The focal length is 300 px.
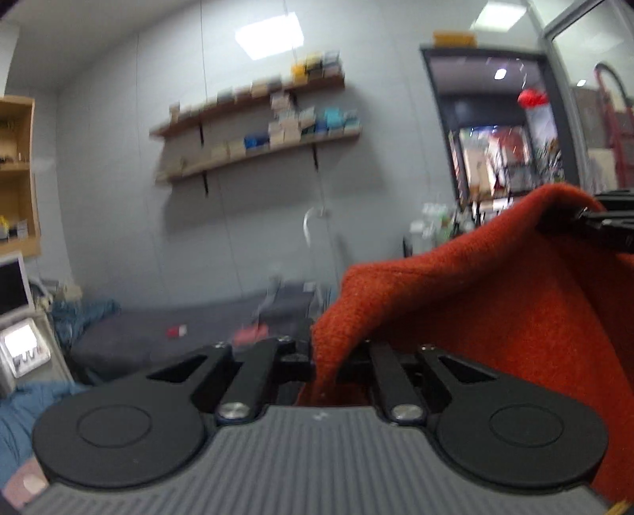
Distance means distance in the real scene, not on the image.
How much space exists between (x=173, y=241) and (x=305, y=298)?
0.999 meters

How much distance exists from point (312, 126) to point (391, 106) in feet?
1.460

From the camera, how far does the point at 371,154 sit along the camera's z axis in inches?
57.04

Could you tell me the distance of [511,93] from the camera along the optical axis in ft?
4.896

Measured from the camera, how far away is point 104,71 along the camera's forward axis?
1.545 m

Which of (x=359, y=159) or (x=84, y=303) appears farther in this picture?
(x=84, y=303)

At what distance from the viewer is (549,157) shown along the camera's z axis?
1508mm

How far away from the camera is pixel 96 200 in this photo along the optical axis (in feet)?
5.660

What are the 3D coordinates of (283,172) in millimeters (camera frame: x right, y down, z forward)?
(-204, -444, 1520)

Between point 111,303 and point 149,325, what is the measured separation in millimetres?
664

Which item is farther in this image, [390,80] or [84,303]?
[84,303]

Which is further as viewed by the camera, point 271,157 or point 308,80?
point 271,157

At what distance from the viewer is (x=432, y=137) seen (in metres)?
1.391

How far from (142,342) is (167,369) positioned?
150.8cm

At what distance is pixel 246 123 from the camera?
149.3cm

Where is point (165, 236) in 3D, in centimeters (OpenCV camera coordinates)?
(-99.1, -12.3, 168.3)

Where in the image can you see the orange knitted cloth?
(495, 317)

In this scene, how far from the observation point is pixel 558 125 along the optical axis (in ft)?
4.339
